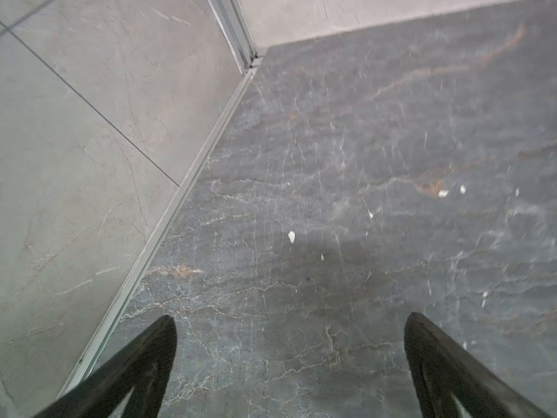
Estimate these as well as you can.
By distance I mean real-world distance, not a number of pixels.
Euclidean distance the spot at (414,204) to the spot at (296,204): 10.4 cm
distance from camera to the spot at (500,178): 17.5 cm
the spot at (414,204) range from camera: 19.0 cm
